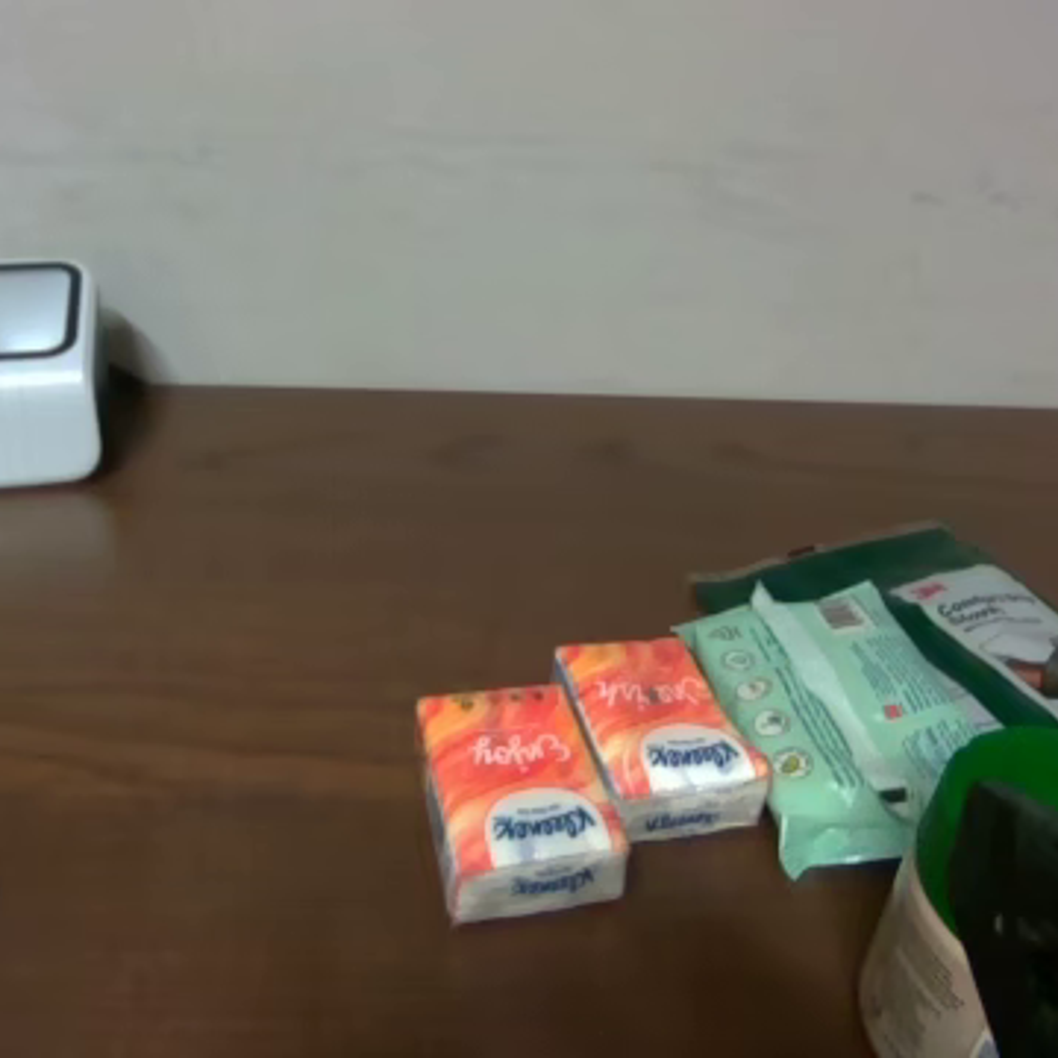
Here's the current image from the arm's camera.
the way the pale green pack at (856, 718) has to move sideways to be horizontally centred in the shot: left.
If the orange pack at (530, 836) were picked up and set down at the pale green pack at (856, 718), it would have traveled across the image to the right.
